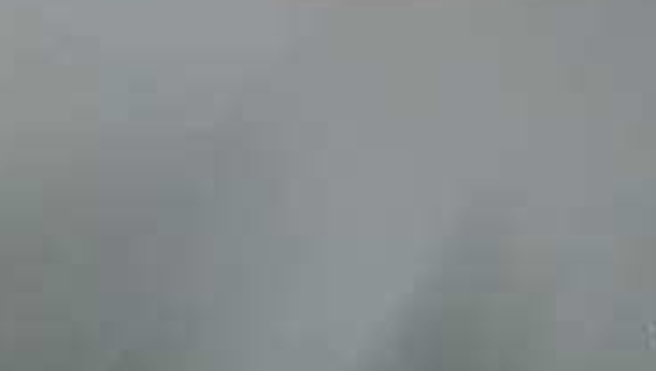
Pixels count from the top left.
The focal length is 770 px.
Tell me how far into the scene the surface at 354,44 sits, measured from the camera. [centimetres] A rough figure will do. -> Somewhere near 18 cm.
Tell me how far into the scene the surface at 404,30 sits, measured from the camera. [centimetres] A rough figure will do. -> Somewhere near 18 cm.
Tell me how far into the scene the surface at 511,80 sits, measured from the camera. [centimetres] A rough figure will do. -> Somewhere near 18 cm.
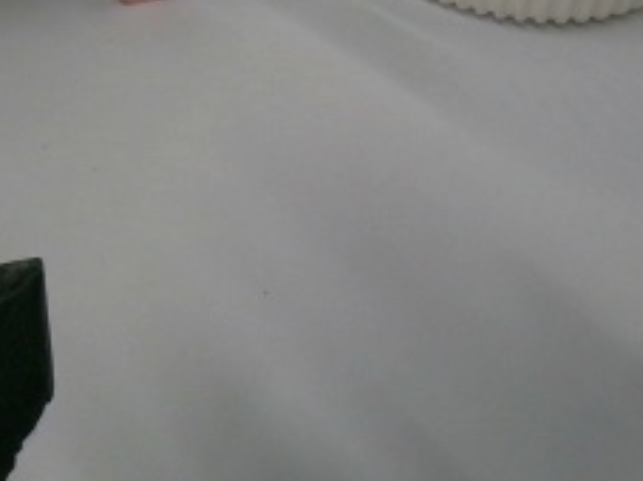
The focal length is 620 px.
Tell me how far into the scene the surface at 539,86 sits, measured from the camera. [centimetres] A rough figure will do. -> Somewhere near 21 cm.
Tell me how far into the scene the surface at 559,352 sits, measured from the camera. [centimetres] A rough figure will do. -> Somewhere near 15 cm.
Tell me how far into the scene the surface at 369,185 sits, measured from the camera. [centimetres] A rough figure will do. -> Somewhere near 19 cm.
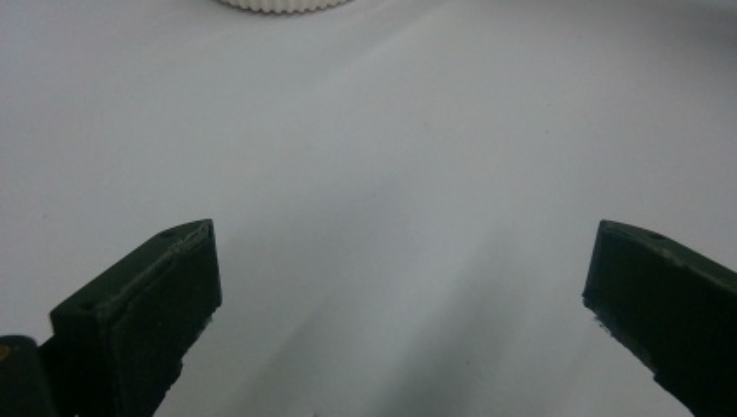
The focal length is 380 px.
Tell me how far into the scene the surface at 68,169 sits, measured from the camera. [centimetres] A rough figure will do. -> Somewhere near 16 cm.
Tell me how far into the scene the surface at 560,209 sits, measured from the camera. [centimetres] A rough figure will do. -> Somewhere near 16 cm.
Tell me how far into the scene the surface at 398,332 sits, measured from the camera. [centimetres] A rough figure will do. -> Somewhere near 12 cm.
